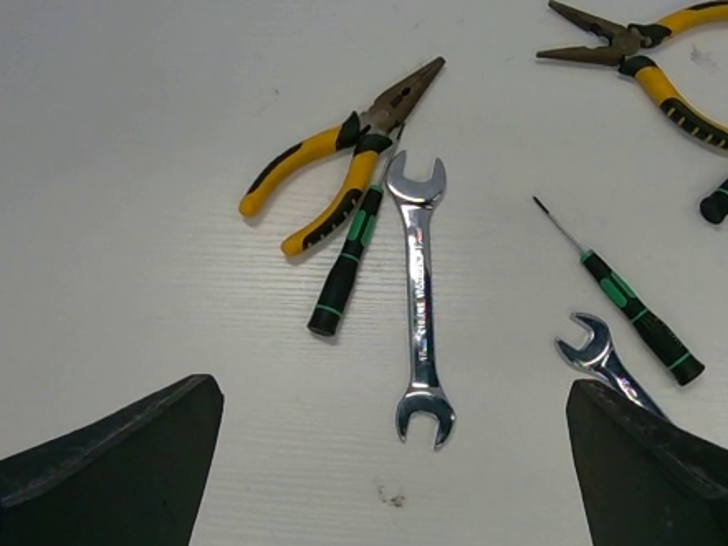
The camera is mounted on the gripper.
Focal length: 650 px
What's the spatial distance between the silver wrench seen at (421, 300) and the screwdriver seen at (344, 262)?
A) 3.8 inches
B) 2.0 inches
=> B) 2.0 inches
Say whether the silver wrench seen at (421, 300) is located less than 30 inches from the camera that shot this.
A) No
B) Yes
=> B) Yes
Find the depth of the point at (202, 331).
A) 27.3 inches
B) 15.3 inches
=> B) 15.3 inches
How far away from the viewer does the screwdriver seen at (344, 262) sit?
A) 8.3 inches
B) 15.1 inches
=> B) 15.1 inches
How far does the camera sit from the point at (700, 199)?
A) 28.7 inches
B) 15.7 inches
=> B) 15.7 inches
